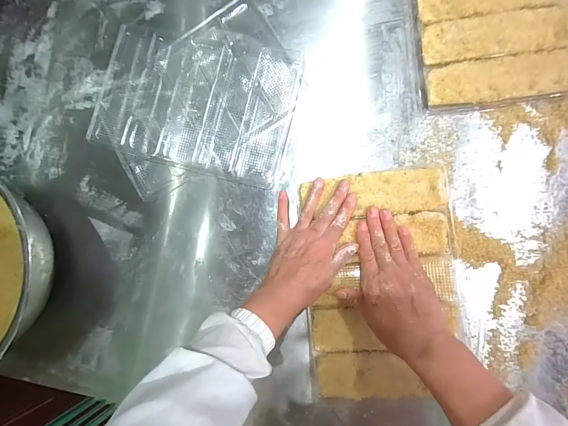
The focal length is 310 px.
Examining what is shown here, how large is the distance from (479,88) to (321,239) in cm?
29.2

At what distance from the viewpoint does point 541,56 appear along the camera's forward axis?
1.350ft

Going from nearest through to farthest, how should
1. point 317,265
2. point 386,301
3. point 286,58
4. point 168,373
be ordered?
point 168,373 < point 386,301 < point 317,265 < point 286,58

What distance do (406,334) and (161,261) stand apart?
36.3 cm

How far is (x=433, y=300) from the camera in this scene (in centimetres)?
36.3

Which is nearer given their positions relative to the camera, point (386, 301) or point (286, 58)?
point (386, 301)

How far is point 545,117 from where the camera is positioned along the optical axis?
0.426 m

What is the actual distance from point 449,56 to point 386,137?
0.438 ft

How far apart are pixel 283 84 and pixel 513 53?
312mm

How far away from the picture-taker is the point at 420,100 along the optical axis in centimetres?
45.4

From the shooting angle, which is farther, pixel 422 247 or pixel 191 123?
pixel 191 123

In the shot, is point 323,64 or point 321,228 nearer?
point 321,228

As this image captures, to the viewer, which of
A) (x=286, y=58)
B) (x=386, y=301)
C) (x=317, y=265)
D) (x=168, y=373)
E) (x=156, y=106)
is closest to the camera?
(x=168, y=373)

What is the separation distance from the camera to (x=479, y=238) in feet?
1.387

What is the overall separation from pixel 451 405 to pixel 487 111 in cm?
37.2

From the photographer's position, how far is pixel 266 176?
476mm

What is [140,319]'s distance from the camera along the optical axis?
494 mm

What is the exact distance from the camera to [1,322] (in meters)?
0.500

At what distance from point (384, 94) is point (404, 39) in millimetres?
87

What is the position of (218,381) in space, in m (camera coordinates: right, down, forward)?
(-0.059, 0.151, 0.281)

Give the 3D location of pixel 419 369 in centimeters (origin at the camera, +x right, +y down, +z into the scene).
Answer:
(13.8, 15.9, 32.0)

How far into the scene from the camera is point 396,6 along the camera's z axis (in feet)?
1.558

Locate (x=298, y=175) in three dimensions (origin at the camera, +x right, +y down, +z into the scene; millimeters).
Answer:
(22, -57, 475)
